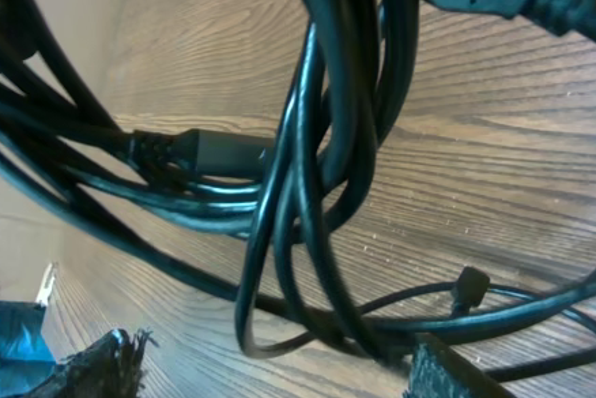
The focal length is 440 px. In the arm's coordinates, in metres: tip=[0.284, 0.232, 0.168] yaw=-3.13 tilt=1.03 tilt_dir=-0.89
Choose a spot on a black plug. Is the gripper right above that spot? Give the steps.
Black plug: pixel (472, 282)
Going straight down, the gripper lands at: (549, 344)
Offset right in the picture ≈ -0.031 m
Offset up in the picture ≈ 0.031 m
Picture right, in the arm's axes = (cos(yaw), sin(yaw)) = (cos(-3.13), sin(-3.13)) = (-1.000, -0.012)
Picture up, in the arm's axes = (-sin(yaw), cos(yaw)) = (0.012, -1.000)
Move = offset right · picture right + offset up · picture up = -0.031 · (-1.000, -0.012) + 0.031 · (0.012, -1.000) = (0.031, -0.031) m
New position = tip + move = (0.284, 0.232) + (0.031, -0.031) = (0.315, 0.201) m
Distance to move = √(0.031² + (-0.031)²) = 0.044 m
Lined up (within 0.02 m)? 0.044 ≥ 0.02, so no
